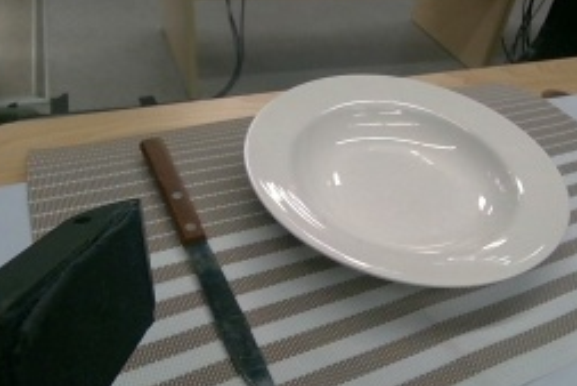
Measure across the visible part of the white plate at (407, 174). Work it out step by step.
True size ≈ 20.6 cm
Opposite edges: (245, 141), (565, 221)
Apparent size = √((565 − 245)² + (221 − 141)²) = 330 px
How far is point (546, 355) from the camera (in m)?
0.272
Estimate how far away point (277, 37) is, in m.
2.034
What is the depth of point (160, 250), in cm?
28.6
